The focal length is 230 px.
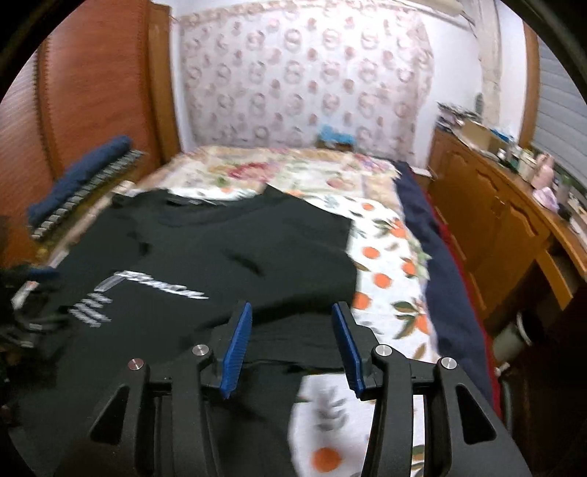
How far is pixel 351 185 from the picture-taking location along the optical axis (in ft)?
3.028

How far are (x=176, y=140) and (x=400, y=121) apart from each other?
1.919 meters

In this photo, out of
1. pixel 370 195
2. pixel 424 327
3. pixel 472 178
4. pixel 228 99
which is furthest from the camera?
pixel 228 99

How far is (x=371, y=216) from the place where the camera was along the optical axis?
0.293 m

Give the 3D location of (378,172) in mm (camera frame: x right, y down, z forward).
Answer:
(423, -389, 1051)

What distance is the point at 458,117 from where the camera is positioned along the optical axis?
1.122 m

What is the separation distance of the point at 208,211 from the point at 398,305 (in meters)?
0.252

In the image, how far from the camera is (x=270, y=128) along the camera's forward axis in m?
1.764

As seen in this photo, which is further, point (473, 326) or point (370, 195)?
point (370, 195)

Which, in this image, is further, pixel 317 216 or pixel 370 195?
pixel 370 195

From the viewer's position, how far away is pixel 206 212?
28.9 centimetres

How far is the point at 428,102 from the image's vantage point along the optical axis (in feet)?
4.359

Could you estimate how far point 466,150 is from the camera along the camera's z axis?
3.489 ft

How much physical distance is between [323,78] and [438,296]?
1739mm

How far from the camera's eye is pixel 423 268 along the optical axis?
0.536 meters

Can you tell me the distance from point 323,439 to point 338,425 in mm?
13

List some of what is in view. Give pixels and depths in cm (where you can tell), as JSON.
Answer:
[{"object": "dark blue blanket", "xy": [444, 294], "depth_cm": 46.2}, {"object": "floral bedsheet", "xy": [389, 279], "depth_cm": 21.1}, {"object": "wooden cabinet", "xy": [514, 228]}]

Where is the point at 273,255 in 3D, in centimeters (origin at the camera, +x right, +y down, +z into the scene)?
(-1.9, 0.4, 22.5)
